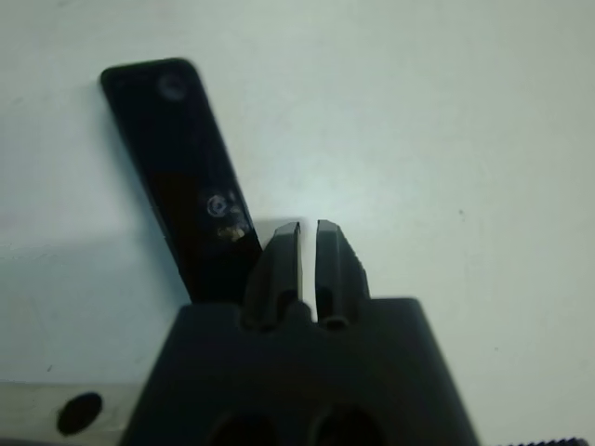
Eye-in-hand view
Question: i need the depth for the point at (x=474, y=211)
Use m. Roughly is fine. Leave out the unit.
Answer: 0.17

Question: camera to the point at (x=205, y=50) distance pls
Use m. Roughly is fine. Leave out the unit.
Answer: 0.10

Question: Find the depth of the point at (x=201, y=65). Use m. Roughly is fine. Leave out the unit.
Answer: 0.10

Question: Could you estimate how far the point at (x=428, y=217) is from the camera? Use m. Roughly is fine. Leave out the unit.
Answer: 0.16

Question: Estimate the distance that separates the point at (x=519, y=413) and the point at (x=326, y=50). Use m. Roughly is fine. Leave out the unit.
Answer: 0.31

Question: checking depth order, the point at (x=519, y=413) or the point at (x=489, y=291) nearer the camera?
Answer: point at (x=489, y=291)

